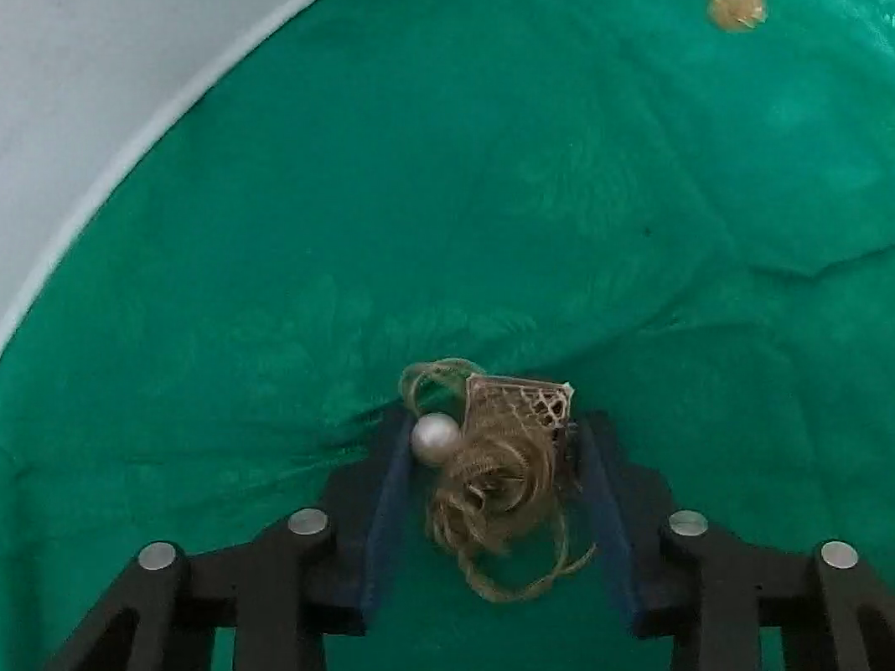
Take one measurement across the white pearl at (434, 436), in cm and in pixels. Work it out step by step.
Physical size ≈ 1.2 cm
Opposite edges: (420, 460), (448, 415)
Size in the image = √((448 - 420)² + (460 - 415)²) = 53 px
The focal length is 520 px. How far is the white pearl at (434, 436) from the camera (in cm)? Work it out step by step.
Depth = focal length · physical size / size in the image = 520 · 1.2 / 53 = 11.8 cm
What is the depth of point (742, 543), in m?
0.069
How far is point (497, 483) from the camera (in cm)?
10.6
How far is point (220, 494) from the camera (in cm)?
10.0
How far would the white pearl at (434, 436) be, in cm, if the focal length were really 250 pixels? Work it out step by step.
Depth = focal length · physical size / size in the image = 250 · 1.2 / 53 = 5.7 cm
